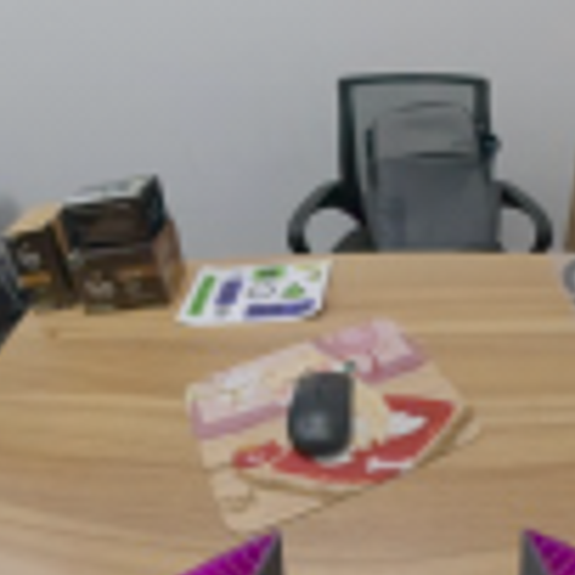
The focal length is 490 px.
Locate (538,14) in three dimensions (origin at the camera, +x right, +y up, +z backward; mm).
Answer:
(775, 980, -1342)

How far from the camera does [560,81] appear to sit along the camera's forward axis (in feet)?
4.747

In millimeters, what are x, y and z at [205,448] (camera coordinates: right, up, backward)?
(-85, -153, -463)

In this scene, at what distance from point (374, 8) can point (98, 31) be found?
3.448 feet

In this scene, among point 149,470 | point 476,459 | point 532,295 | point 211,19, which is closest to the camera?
point 476,459

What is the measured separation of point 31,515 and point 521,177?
71.18 inches

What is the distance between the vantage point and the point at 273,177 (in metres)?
1.866

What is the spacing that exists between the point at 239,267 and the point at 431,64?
1205 mm

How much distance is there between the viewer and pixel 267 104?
1.715 metres

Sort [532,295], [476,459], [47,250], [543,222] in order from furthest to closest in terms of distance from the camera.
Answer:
[543,222]
[47,250]
[532,295]
[476,459]

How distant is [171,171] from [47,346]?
137.3cm

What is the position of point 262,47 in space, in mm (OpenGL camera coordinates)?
(-132, 846, -1604)

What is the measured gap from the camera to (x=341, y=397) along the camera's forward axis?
0.466 m

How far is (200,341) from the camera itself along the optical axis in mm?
613

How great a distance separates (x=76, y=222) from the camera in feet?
2.101

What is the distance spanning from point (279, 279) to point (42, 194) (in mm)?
1820

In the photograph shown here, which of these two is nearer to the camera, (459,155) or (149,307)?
(149,307)

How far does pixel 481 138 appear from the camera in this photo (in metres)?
1.176

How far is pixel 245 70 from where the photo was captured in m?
1.660

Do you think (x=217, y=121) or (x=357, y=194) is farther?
(x=217, y=121)

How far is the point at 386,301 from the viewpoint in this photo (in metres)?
0.621

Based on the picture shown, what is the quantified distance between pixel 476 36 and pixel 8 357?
5.277 ft

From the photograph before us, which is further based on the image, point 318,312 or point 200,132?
point 200,132
